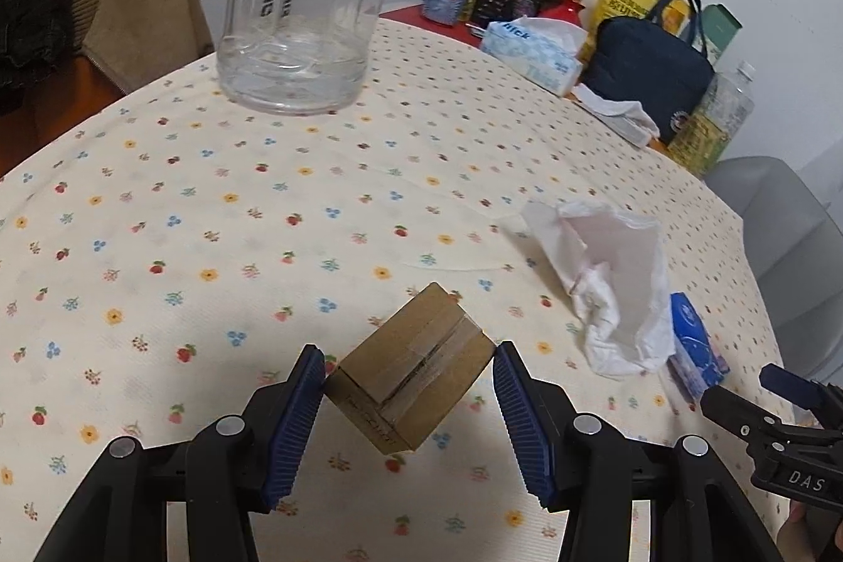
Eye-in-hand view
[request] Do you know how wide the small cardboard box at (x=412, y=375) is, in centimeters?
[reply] 3.2 centimeters
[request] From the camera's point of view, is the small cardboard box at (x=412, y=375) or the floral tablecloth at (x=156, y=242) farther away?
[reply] The floral tablecloth
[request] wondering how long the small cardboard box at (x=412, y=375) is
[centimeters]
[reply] 4.8 centimeters
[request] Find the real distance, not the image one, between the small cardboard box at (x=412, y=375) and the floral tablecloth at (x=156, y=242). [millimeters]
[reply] 135 millimeters
